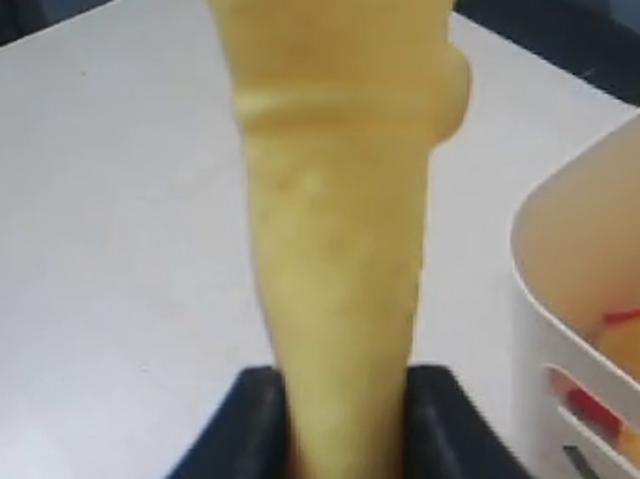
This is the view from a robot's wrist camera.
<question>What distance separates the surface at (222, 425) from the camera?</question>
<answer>Around 3.9in.</answer>
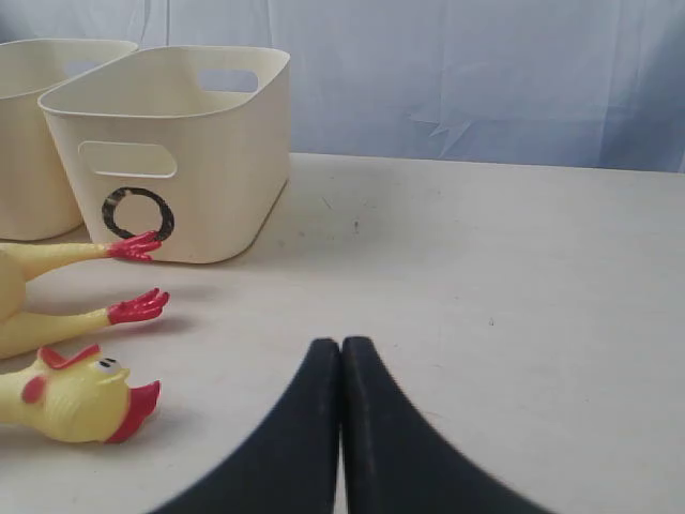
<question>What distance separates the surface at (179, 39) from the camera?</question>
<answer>Around 31.2in.</answer>
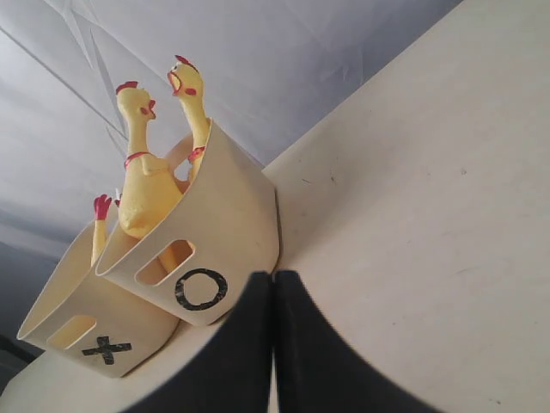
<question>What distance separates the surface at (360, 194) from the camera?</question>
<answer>Around 18.7in.</answer>
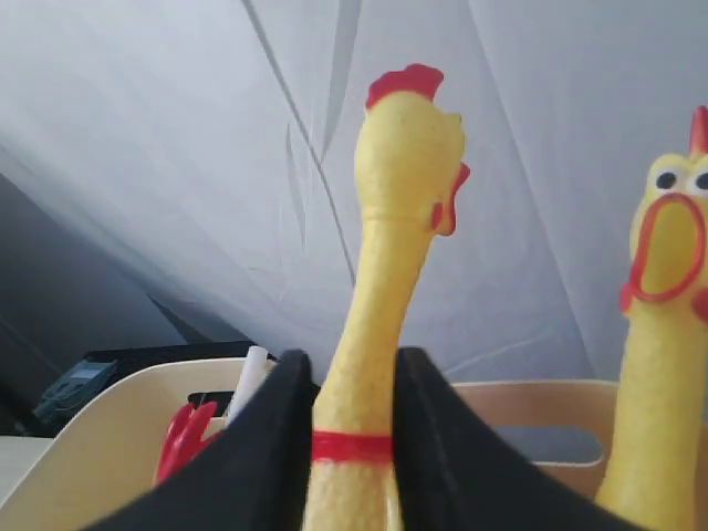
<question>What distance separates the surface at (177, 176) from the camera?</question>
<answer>Around 19.7in.</answer>
